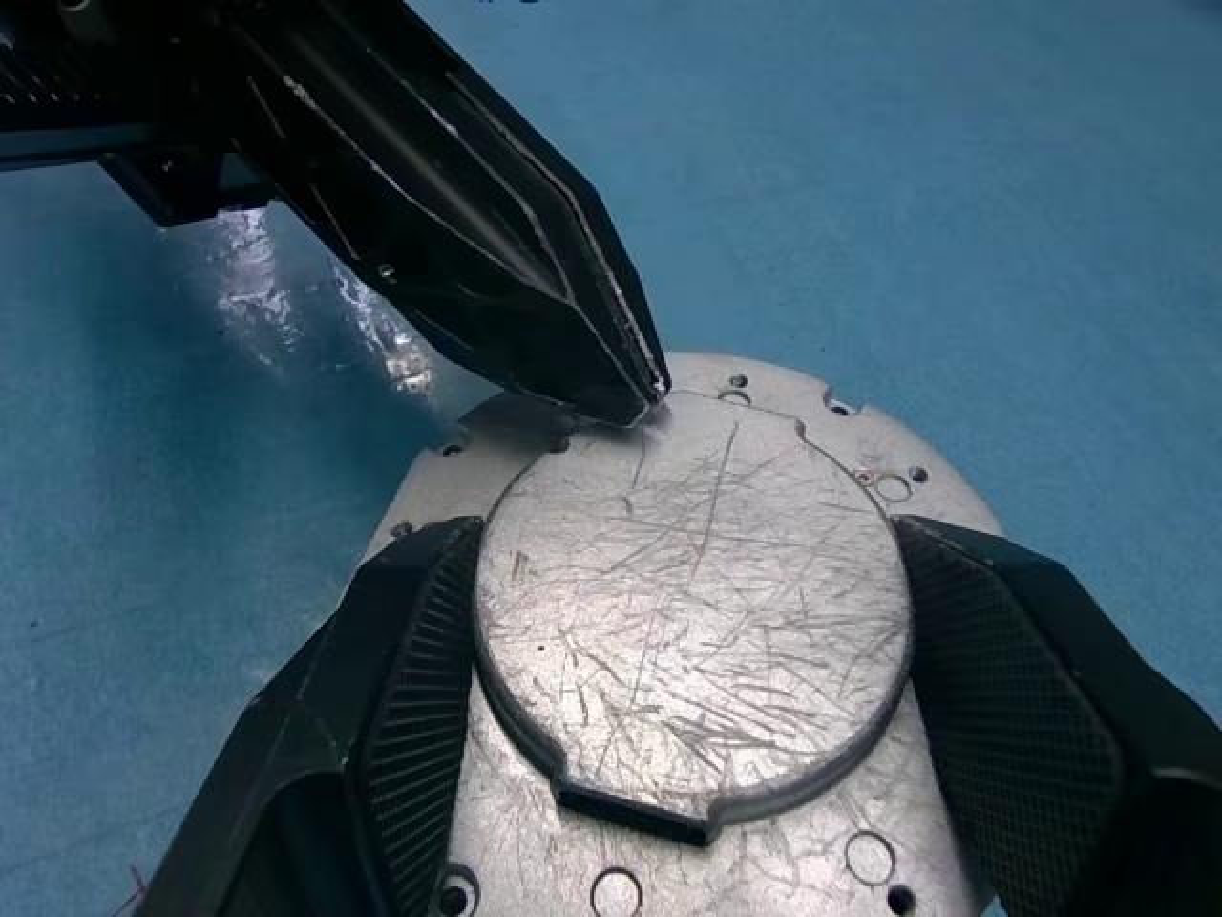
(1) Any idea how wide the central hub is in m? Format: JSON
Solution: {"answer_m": 0.054}
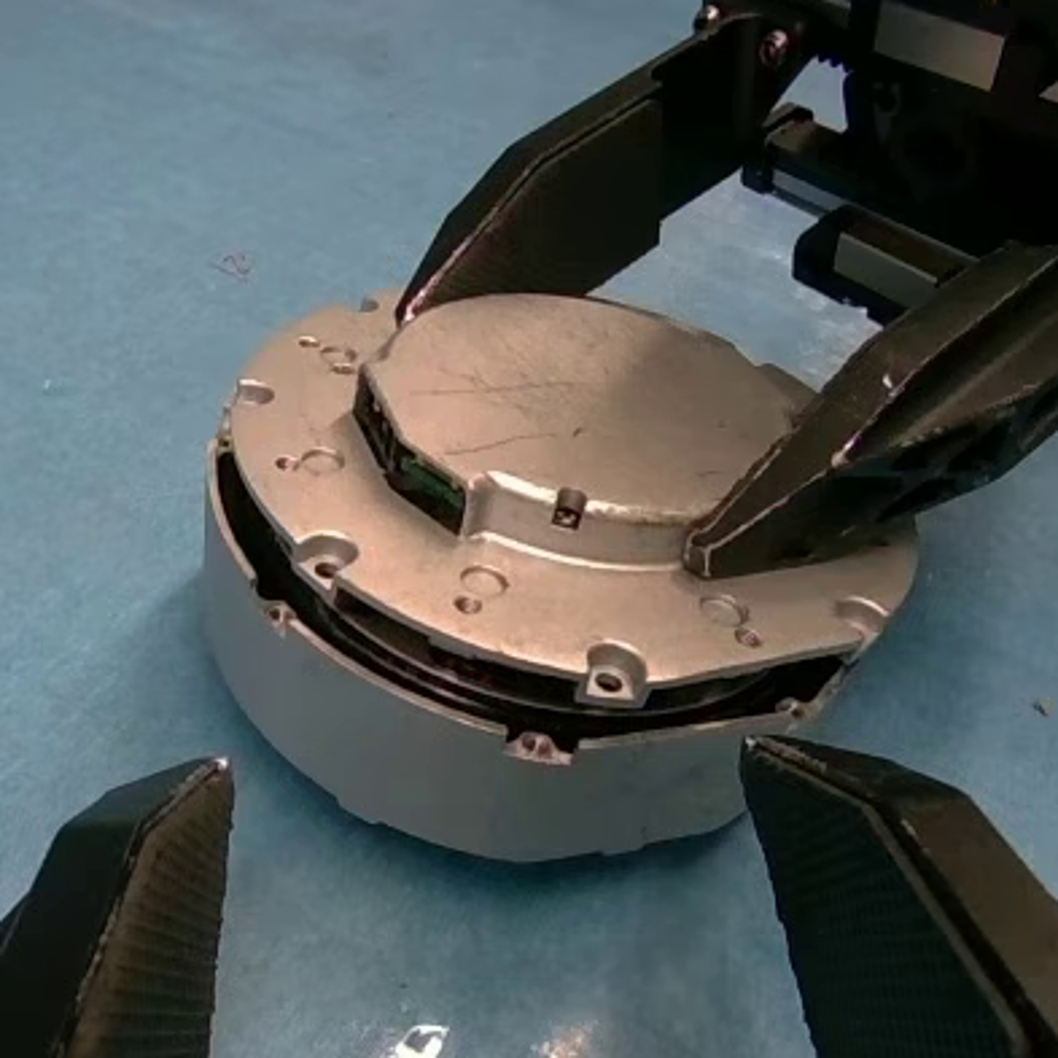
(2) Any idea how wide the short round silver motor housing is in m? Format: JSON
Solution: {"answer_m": 0.085}
